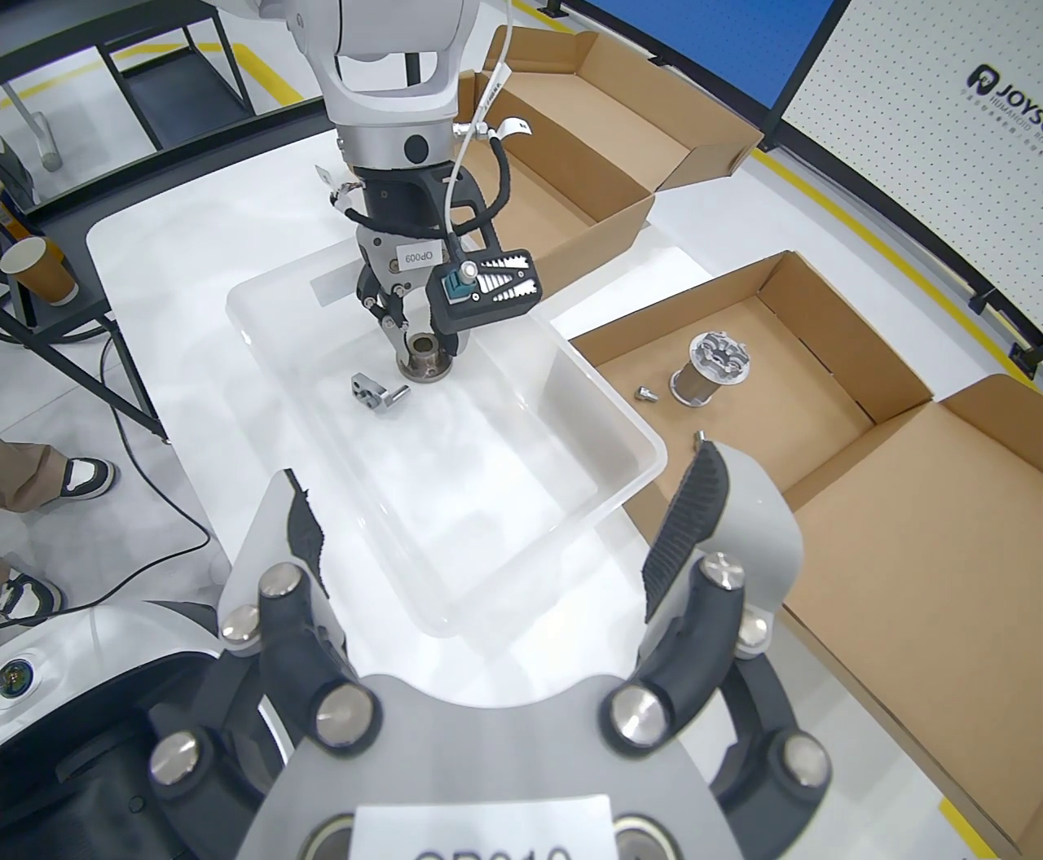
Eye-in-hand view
In the real world, how long is the metal cylinder located at (719, 359)? In millimetres, please.

Around 78 millimetres

How about the metal cylinder located at (719, 359), does it exceed 110 millimetres across? Return a boolean.

False

please estimate depth for the metal cylinder located at (719, 359)
In millimetres, please.

Around 355 millimetres

